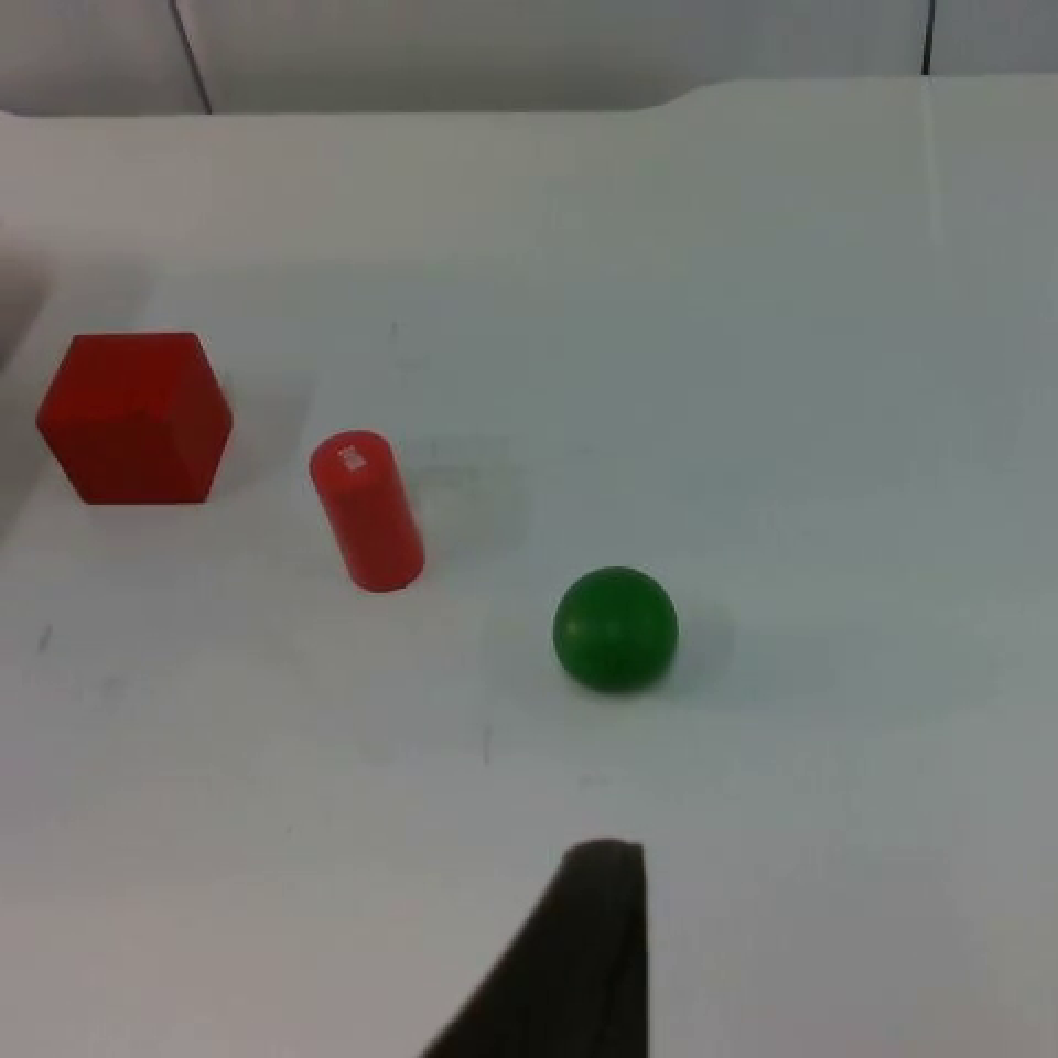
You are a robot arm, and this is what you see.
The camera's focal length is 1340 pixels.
Am I right that the green ball at (613, 629) is wider than 2 centimeters? -> yes
What's the actual width across the upright red cylinder at (369, 510)? Reply in plain English. -> Maybe 2.8 centimeters.
the depth at the green ball at (613, 629)? Reply in plain English. -> 45.5 centimeters, roughly.
how far apart the red cube at (137, 415) and the green ball at (613, 629)
Reply in plain English. -> Roughly 20.4 centimeters in a straight line.
